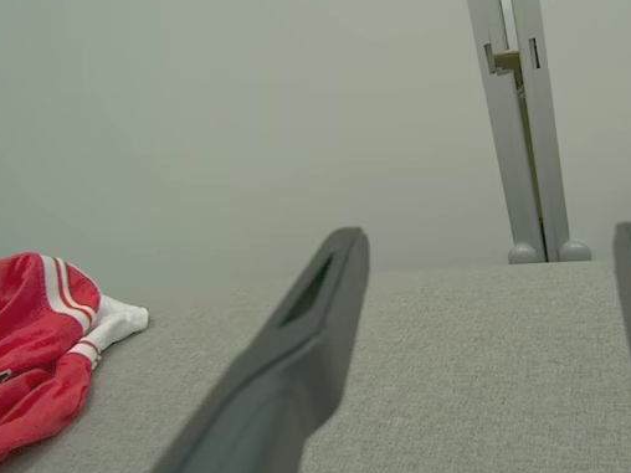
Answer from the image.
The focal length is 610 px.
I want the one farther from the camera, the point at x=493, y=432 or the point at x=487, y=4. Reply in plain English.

Comparing how far the point at x=493, y=432 and the point at x=487, y=4 are from the camera, the farther is the point at x=487, y=4.

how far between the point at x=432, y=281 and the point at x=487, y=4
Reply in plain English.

A straight line from the point at x=432, y=281 to the point at x=487, y=4 would be 36 cm long.

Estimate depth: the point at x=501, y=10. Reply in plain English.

The z-distance from the camera to the point at x=501, y=10 is 66 cm.

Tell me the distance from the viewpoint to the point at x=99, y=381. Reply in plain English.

From the lens, the point at x=99, y=381 is about 50 cm away.

